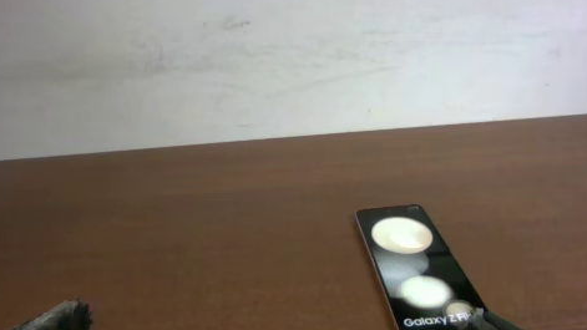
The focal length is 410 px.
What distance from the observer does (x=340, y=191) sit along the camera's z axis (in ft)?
1.571

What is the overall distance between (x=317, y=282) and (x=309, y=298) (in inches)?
0.77

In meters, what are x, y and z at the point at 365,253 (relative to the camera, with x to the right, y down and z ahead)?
(0.067, 0.083, 0.377)

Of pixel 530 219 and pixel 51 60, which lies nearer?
pixel 530 219

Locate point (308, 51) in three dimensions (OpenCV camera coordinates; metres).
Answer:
(0.021, -0.158, 0.575)

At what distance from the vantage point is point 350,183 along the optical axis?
492 mm

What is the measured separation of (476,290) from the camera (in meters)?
0.327

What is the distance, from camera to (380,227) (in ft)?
1.313

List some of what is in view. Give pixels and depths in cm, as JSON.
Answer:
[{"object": "white wall", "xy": [283, 49], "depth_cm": 57.2}]

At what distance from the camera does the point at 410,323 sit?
29.4 centimetres

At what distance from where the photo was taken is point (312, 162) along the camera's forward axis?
0.550 m

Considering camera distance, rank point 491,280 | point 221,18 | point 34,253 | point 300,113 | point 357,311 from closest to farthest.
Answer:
point 357,311, point 491,280, point 34,253, point 221,18, point 300,113

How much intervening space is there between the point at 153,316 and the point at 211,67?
0.368 meters

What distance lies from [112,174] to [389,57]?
1.382ft

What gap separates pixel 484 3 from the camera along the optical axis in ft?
1.826

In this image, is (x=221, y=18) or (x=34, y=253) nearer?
(x=34, y=253)

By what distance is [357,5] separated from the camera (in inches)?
21.69

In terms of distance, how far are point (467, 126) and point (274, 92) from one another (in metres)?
0.297
